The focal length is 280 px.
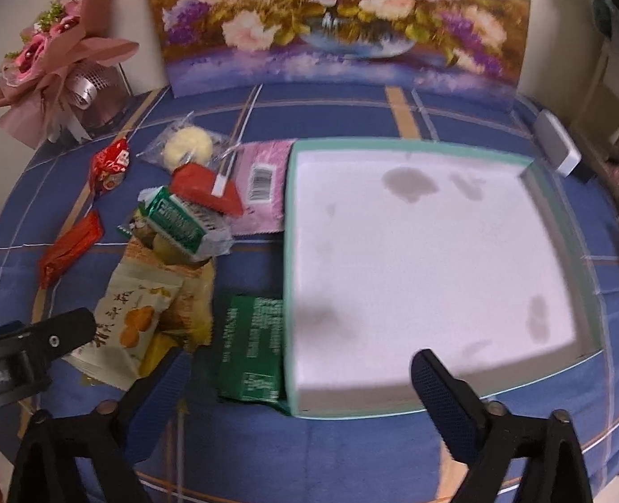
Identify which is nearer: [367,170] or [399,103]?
[367,170]

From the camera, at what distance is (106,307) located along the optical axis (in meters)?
0.14

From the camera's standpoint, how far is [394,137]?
0.29 m

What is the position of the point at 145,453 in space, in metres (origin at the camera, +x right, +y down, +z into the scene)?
(-0.049, 0.060, 0.055)

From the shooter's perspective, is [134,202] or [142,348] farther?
[134,202]

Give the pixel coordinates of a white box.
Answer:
(558, 147)

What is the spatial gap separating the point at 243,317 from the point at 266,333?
19 millimetres

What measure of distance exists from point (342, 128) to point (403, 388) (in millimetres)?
277

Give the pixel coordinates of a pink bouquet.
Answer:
(57, 57)

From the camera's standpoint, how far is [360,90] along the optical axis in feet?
1.16

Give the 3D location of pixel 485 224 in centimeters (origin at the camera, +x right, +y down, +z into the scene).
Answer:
(17.1, -2.8, 22.6)

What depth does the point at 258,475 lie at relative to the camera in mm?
138

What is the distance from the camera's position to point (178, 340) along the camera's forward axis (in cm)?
16.7

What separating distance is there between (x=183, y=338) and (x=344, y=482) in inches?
5.93

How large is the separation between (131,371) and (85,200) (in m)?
0.30

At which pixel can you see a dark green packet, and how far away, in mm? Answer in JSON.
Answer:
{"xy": [254, 349], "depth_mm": 159}

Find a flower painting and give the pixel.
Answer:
(338, 22)

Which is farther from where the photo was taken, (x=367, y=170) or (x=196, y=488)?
(x=367, y=170)

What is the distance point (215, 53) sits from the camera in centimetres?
32.8

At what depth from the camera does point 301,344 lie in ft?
0.60

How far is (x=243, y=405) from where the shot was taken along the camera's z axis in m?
0.16
